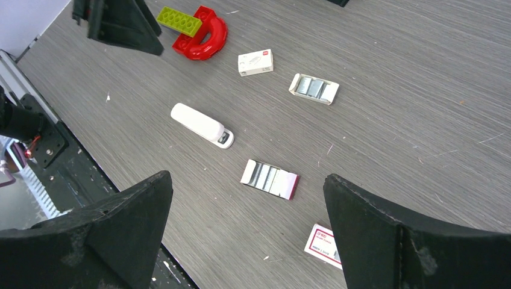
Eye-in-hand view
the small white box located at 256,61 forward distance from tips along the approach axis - 28.7 cm
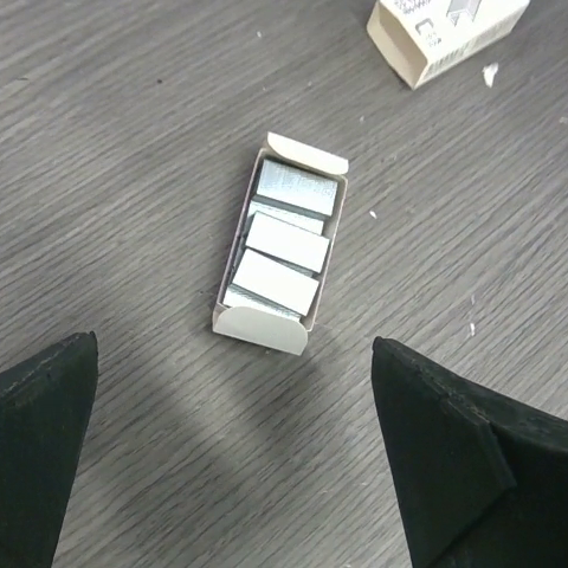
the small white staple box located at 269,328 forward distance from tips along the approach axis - 0.9 cm
